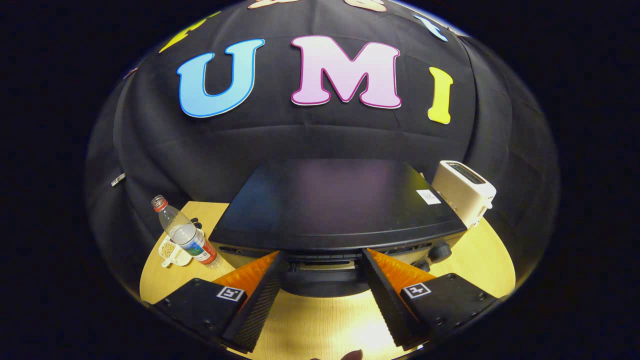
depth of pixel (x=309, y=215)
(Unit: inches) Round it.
Estimated at 7 in.
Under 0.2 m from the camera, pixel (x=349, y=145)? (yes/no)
no
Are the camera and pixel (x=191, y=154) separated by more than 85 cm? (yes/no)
no
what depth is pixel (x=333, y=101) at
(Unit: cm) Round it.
42 cm or so.
